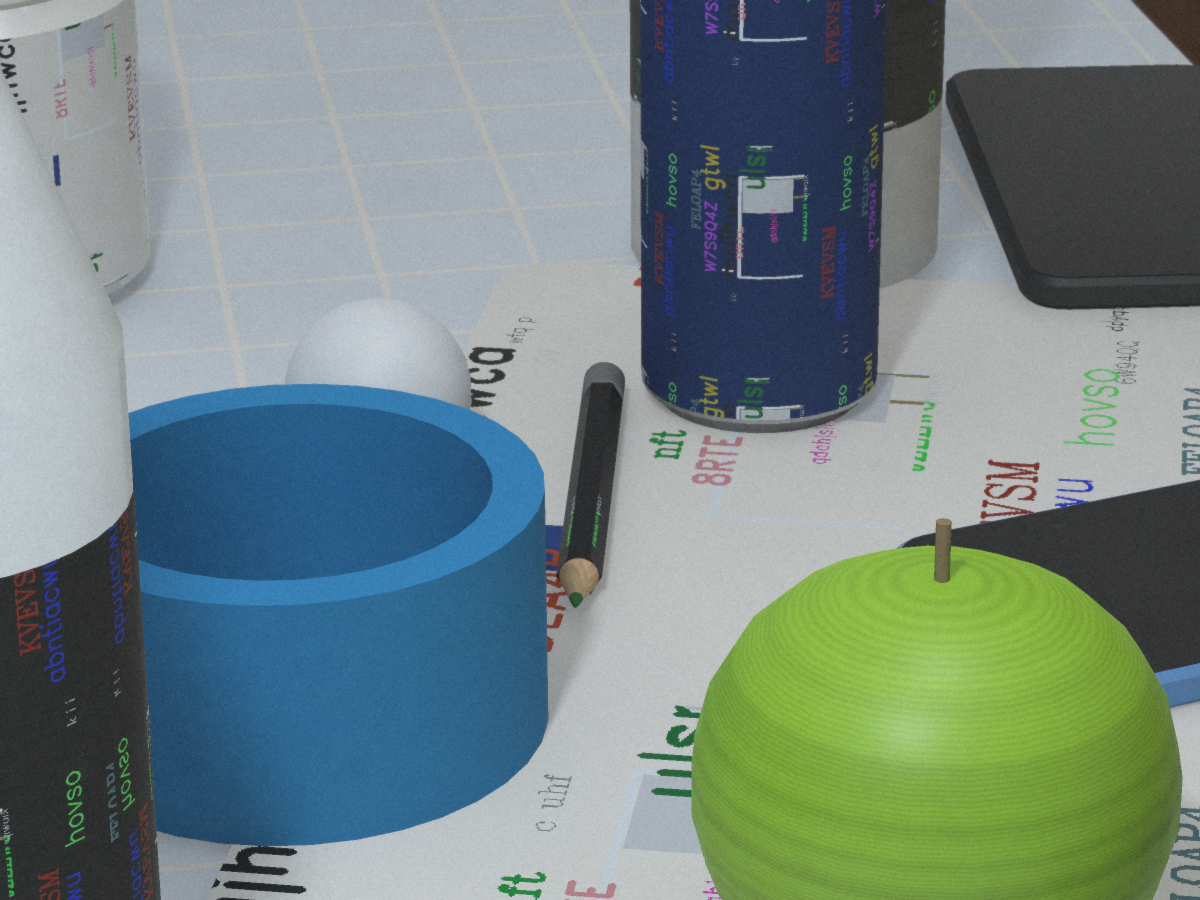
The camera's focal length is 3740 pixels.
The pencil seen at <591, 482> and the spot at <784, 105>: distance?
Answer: It's about 8.9 cm.
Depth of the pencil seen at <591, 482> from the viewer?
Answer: Its depth is about 78.1 cm.
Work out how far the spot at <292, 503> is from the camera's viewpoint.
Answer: Depth: 73.1 cm.
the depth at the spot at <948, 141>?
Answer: I'd say 99.8 cm.
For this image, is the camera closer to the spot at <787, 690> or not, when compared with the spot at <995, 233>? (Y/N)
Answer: Y
